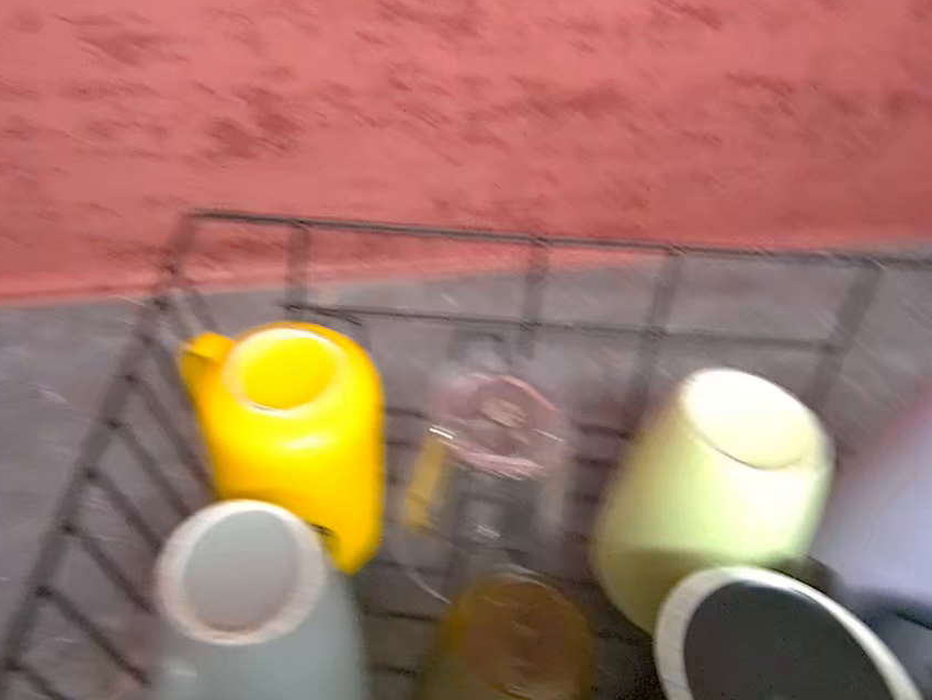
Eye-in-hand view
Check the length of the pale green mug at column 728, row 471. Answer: It's about 12.2cm long.
